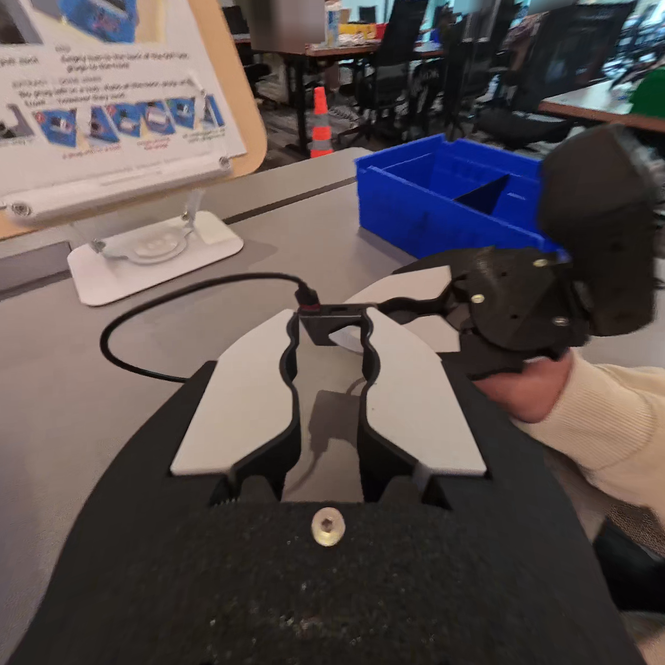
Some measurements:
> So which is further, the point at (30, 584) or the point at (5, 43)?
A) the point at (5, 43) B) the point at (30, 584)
A
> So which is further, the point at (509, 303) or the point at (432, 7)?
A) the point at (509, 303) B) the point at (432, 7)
B
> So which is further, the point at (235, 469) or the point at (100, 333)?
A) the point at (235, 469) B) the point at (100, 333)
B
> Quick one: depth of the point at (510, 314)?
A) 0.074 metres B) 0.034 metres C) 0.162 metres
C
